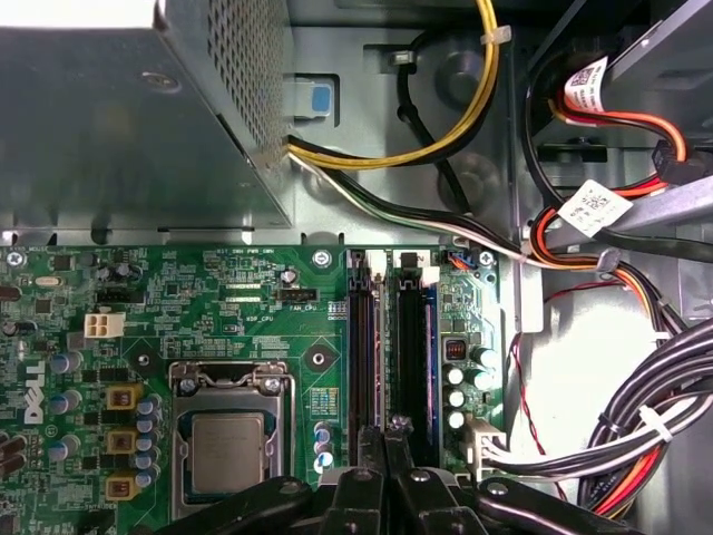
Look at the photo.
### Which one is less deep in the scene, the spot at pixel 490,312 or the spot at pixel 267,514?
spot at pixel 267,514

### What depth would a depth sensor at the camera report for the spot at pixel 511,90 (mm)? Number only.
209

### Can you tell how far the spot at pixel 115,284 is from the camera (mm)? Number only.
191

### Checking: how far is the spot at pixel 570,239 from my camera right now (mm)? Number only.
166

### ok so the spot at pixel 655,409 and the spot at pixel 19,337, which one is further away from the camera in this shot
spot at pixel 19,337

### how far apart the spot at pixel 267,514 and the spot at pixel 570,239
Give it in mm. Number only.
141

